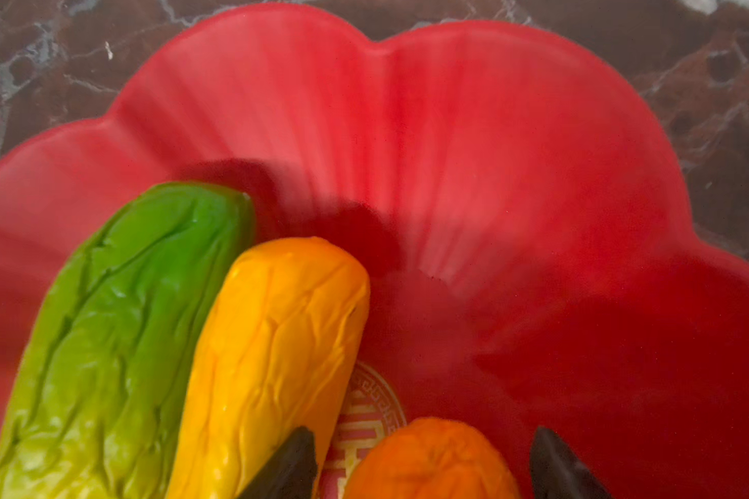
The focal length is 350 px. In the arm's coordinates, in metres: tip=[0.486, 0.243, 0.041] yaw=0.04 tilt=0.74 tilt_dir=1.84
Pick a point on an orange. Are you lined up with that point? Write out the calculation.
Orange: at (429, 484)
Where the gripper would land if lowered vertically: (414, 443)
Offset right in the picture ≈ 0.007 m
Offset up in the picture ≈ -0.004 m
Picture right, in the arm's axes = (cos(yaw), sin(yaw)) = (cos(0.04), sin(0.04)) = (0.999, 0.040)
Picture up, in the arm's axes = (-sin(yaw), cos(yaw)) = (-0.040, 0.999)
Move = offset right × picture right + offset up × picture up = 0.007 × (0.999, 0.040) + (-0.004) × (-0.040, 0.999) = (0.007, -0.004) m
New position = tip + move = (0.486, 0.243) + (0.007, -0.004) = (0.493, 0.239) m
Length of the move = √(0.007² + (-0.004)²) = 0.008 m
Lined up (within 0.02 m)? 0.008 < 0.02, so yes
